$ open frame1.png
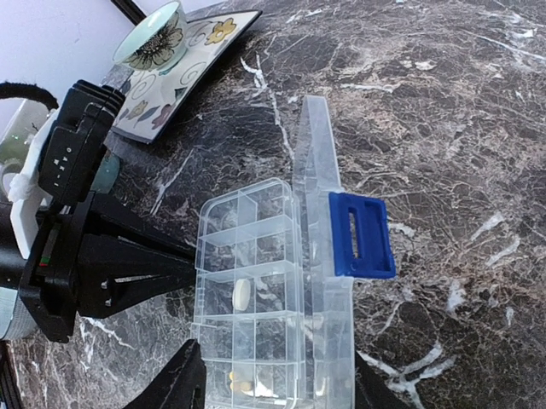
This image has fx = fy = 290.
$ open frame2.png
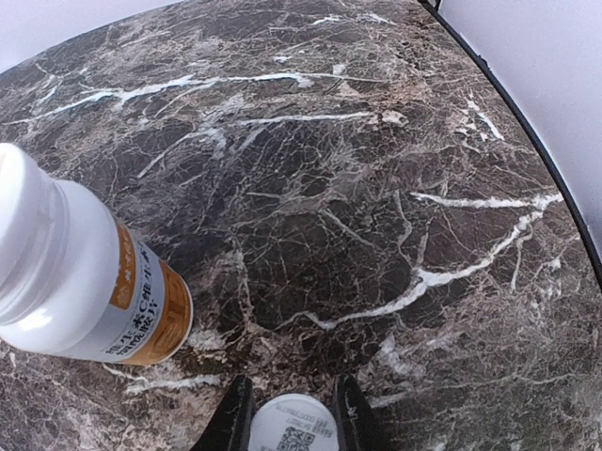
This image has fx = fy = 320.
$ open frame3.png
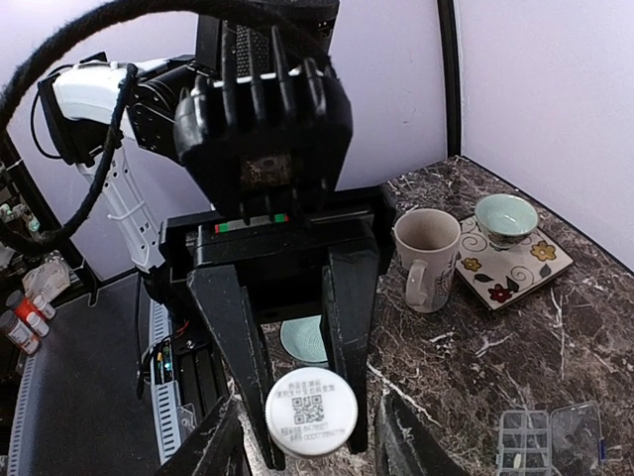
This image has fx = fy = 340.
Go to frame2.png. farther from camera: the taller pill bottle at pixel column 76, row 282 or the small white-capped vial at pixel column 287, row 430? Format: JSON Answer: {"estimate": "small white-capped vial"}
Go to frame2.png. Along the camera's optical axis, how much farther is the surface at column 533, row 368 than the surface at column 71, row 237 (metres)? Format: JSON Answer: {"estimate_m": 0.060}
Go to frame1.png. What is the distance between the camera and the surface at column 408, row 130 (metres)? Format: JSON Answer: {"estimate_m": 0.166}
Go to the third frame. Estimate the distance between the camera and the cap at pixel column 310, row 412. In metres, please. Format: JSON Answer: {"estimate_m": 0.085}
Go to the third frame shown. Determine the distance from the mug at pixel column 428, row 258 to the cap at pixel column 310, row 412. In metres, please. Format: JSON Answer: {"estimate_m": 0.359}
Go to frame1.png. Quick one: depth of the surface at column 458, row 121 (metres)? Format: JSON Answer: {"estimate_m": 0.151}
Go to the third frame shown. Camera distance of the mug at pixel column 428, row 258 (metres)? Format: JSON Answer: {"estimate_m": 0.409}
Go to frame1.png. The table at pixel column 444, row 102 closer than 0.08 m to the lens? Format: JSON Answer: {"estimate": false}
